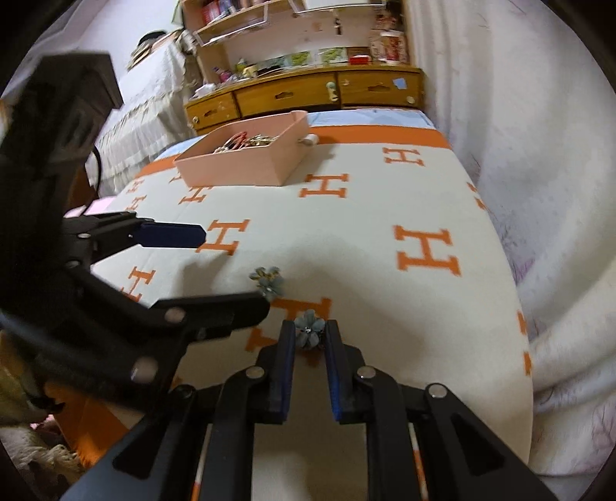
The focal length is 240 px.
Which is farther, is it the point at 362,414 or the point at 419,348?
the point at 419,348

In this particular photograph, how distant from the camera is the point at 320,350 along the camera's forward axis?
126 millimetres

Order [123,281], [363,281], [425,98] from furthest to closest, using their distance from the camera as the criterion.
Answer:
[425,98]
[123,281]
[363,281]

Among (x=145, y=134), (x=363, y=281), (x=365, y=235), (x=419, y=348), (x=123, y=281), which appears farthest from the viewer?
(x=145, y=134)

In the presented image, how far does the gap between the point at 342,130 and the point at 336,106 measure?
696mm

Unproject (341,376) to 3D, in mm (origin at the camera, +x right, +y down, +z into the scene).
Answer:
(11, 38, 74)

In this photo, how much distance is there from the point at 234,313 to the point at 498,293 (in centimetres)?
16.2

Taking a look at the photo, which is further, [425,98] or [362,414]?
[425,98]

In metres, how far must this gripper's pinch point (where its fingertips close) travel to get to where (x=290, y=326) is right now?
0.03

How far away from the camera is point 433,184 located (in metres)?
0.20

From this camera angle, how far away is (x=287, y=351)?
0.09 meters

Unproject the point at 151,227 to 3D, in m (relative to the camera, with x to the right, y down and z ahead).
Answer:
(-0.110, -0.027, 0.136)

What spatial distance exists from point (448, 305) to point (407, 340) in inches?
1.40

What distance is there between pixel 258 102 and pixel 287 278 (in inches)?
42.61

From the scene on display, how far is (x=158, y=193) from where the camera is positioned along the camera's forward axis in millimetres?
321

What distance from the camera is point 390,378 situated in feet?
0.23

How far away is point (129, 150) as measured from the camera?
3.644 feet

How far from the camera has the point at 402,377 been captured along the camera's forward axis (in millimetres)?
107

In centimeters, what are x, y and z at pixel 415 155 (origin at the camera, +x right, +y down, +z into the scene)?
(12.9, -13.3, 24.2)

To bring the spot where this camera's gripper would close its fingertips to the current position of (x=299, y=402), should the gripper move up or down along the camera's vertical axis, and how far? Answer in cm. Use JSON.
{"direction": "down", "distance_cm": 3.6}

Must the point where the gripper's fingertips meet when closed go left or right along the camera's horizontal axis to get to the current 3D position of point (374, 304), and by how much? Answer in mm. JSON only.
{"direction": "right", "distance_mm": 38}

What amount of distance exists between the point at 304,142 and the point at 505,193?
0.966 ft

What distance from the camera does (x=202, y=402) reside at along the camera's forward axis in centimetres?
6.2

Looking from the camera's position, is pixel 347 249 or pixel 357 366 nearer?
pixel 357 366

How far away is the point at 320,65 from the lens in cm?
103.6

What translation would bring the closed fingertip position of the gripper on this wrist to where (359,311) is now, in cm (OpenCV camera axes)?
(2.9, -0.9, 0.8)

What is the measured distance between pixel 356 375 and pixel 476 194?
0.21 m
